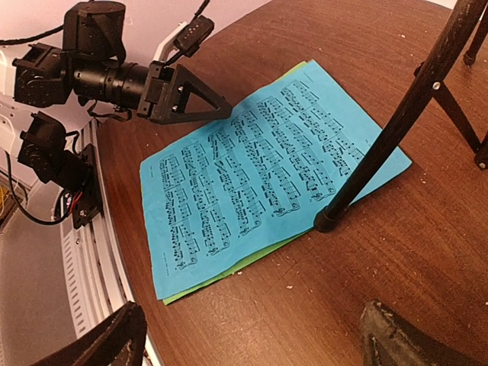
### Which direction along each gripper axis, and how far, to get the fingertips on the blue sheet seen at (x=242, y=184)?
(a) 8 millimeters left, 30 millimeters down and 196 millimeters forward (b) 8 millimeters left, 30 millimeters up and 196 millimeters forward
(a)

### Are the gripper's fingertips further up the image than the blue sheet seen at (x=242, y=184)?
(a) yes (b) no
(b)

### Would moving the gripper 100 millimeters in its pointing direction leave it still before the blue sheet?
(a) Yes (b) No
(a)

